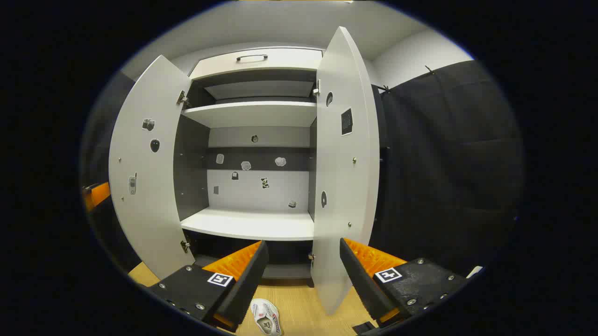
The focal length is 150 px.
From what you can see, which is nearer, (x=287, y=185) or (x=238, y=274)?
(x=238, y=274)

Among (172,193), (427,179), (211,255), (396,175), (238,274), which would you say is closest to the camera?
(238,274)

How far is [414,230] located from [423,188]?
0.29 meters

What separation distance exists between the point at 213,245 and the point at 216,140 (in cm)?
56.1

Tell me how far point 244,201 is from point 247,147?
0.28 m

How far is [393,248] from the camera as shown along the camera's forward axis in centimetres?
70.7

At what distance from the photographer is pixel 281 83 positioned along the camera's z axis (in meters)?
0.49

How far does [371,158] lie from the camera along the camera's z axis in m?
0.14

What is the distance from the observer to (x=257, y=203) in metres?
0.65

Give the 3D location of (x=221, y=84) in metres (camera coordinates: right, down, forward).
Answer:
(-0.311, -0.394, 0.435)

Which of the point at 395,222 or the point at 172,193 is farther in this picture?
the point at 395,222

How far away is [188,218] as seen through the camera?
1.345 ft

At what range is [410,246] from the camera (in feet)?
2.02

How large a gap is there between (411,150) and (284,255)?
3.115 ft

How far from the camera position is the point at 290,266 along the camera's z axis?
46.8cm

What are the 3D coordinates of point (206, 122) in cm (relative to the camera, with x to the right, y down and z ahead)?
(-37.1, -22.4, 47.5)

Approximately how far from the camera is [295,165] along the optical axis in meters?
0.65

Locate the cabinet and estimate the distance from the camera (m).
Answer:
(254, 109), 0.429 m

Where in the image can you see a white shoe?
(266, 319)
